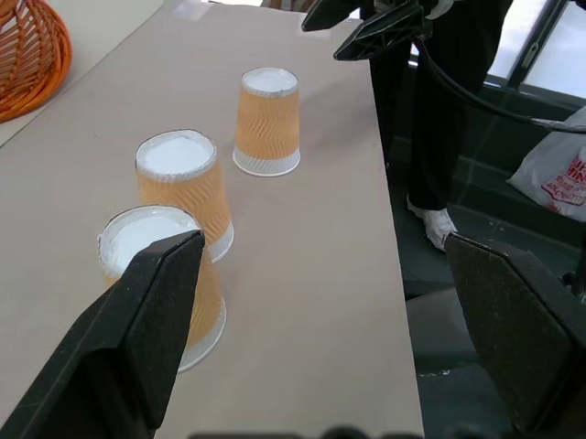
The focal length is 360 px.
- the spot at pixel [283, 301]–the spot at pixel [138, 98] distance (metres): 0.322
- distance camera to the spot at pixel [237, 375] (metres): 0.221
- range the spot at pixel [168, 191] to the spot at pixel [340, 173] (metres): 0.192
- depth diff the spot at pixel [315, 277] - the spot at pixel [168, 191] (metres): 0.052
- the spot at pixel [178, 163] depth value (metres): 0.230
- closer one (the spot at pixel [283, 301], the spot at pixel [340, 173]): spot at pixel [283, 301]
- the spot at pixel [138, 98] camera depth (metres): 0.432
